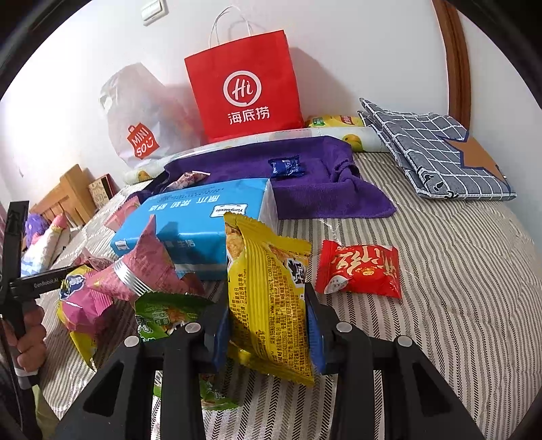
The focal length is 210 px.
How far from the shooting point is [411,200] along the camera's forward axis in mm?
223

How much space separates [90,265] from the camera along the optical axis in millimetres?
143

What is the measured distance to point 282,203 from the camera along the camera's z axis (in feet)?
0.731

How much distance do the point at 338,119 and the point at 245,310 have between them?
1.600 feet

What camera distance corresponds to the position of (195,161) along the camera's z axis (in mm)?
411

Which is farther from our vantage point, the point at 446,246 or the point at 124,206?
the point at 124,206

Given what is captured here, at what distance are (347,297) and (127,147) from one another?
0.620 metres

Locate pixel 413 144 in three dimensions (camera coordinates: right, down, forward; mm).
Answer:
(228, -143, 245)

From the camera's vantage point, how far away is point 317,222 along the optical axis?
0.222m

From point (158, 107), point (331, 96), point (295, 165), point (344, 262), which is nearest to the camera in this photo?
point (344, 262)

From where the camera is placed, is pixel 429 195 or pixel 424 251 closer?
pixel 424 251

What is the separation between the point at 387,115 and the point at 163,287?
425 mm

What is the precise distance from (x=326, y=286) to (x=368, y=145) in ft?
1.096

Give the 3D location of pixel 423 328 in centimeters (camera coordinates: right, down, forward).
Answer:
(11.2, 6.7, 10.8)

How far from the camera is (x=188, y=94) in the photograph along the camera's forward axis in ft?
1.512

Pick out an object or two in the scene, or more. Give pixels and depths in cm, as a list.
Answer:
- yellow snack packet (268, 305): 8.7 cm
- red packet (359, 272): 13.5 cm
- purple towel (322, 190): 20.7 cm

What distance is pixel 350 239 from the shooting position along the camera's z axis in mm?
194

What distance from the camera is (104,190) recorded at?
689 mm
